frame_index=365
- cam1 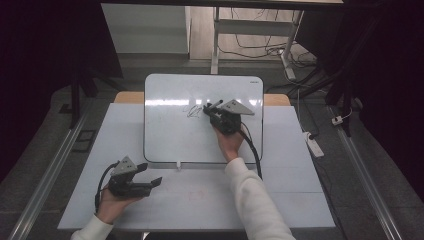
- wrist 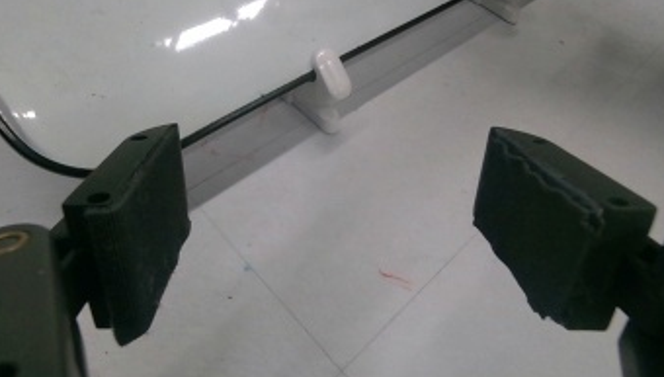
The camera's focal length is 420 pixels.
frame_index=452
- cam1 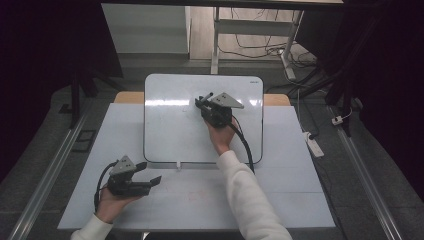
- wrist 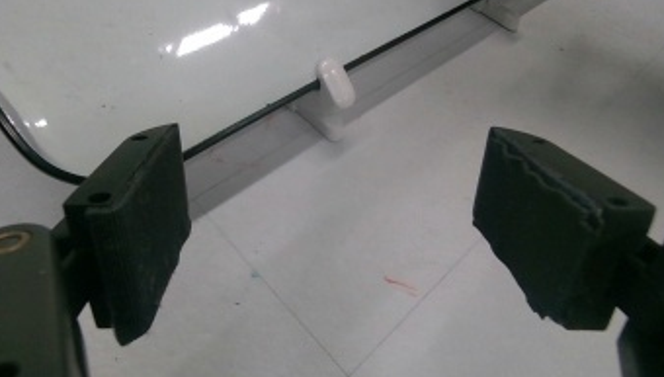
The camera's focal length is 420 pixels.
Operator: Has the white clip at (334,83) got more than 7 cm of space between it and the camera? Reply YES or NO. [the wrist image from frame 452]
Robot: YES.
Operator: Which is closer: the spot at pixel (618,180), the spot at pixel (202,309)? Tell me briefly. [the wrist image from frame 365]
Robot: I'd say the spot at pixel (202,309).
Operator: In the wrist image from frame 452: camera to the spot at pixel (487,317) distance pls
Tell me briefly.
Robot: Somewhere near 16.6 cm.
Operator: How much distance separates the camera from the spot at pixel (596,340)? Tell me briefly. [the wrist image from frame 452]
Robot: It's about 17.0 cm away.
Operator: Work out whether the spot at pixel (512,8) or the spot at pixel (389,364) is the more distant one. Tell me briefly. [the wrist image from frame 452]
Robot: The spot at pixel (512,8) sits farther back.
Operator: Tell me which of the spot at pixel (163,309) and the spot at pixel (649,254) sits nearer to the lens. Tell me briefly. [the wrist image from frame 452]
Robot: The spot at pixel (649,254), it seems.
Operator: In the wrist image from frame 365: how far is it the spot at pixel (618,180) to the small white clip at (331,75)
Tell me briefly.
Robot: Around 15.7 cm, point to point.
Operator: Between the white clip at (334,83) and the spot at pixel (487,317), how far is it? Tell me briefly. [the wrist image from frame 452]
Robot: Approximately 11.2 cm.
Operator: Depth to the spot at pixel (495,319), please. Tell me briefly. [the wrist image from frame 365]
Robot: Somewhere near 16.4 cm.
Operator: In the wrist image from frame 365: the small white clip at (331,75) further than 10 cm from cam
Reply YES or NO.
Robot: YES.
